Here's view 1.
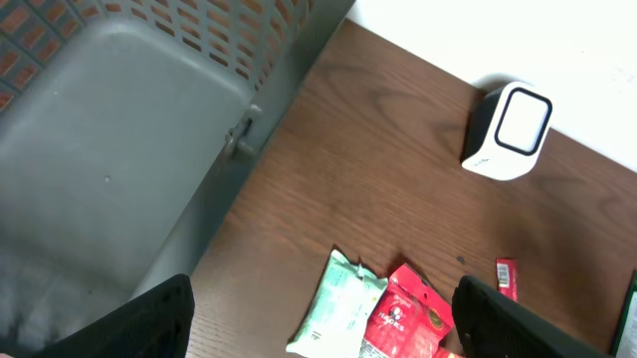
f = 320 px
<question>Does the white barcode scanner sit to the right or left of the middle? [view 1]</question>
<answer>right</answer>
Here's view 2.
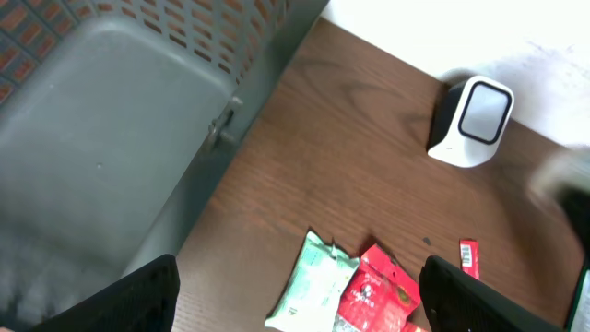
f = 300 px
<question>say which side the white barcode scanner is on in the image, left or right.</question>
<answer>right</answer>
